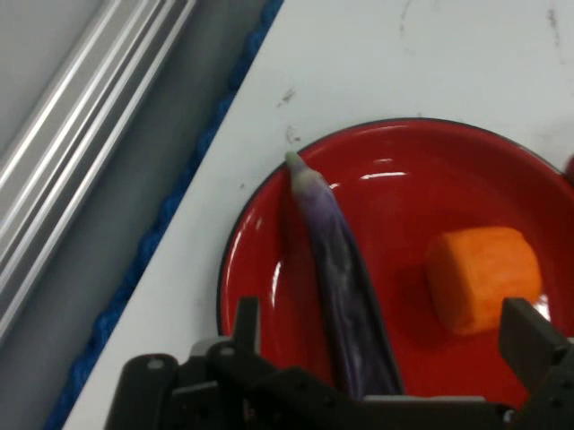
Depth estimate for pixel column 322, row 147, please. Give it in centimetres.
37.7cm
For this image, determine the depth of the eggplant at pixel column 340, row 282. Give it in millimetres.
316mm
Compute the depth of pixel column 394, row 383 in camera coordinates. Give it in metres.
0.291m
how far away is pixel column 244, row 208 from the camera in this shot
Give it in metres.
0.362m
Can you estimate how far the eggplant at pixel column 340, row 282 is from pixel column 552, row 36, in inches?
10.8in
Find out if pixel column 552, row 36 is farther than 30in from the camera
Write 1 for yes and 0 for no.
0
